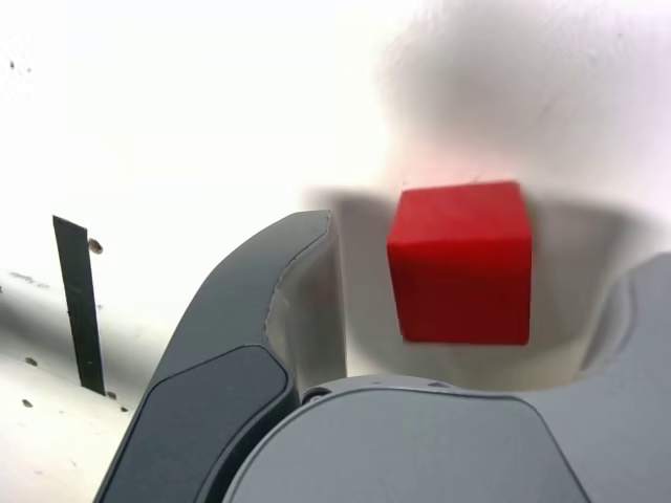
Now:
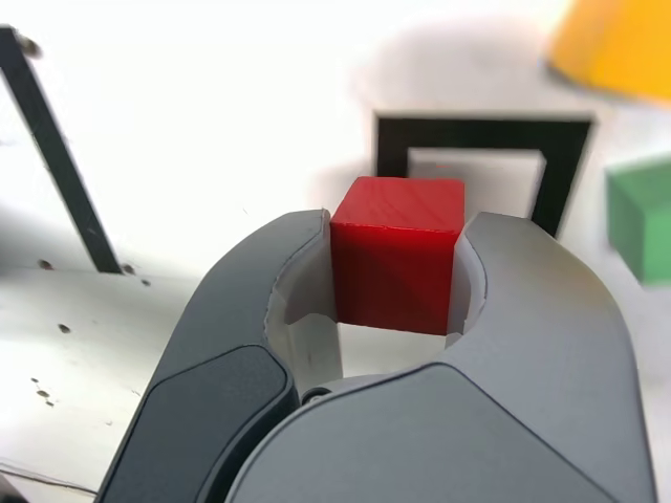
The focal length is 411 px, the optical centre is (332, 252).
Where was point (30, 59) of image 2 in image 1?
[92, 252]
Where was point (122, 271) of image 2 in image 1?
[104, 394]
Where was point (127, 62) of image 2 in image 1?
[177, 289]
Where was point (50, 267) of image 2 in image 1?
[36, 365]
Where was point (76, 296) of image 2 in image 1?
[51, 390]
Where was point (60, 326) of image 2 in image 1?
[24, 401]
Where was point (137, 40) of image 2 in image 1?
[193, 282]
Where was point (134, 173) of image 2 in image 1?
[149, 348]
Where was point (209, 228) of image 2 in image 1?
hidden
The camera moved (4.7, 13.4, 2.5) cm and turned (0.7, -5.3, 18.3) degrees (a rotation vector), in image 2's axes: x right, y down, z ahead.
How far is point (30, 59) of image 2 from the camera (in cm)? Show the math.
Same point in image 1: (92, 252)
Lens distortion: small
Corrected for the turn = (92, 252) rotated by (-0.7, 5.3, -18.3) degrees = (152, 323)
Parallax in y = 323 − 59 = 264 px
Pixels from centre = 323 − 252 = 71 px
Depth = (focal length × move down − pixels from centre × move ahead) / parallax = (411 × 13.4 − 71 × 2.5) / 264 = (5507.4 − 177.5) / 264 = 5329.9 / 264 = 20.2 cm
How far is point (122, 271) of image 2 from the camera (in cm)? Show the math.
Same point in image 1: (104, 394)
Lens distortion: small
Corrected for the turn = (104, 394) rotated by (-0.7, 5.3, -18.3) degrees = (204, 450)
Parallax in y = 450 − 271 = 179 px
Pixels from centre = 450 − 252 = 198 px
Depth = (focal length × move down − pixels from centre × move ahead) / parallax = (411 × 13.4 − 198 × 2.5) / 179 = (5507.4 − 495) / 179 = 5012.4 / 179 = 28.0 cm
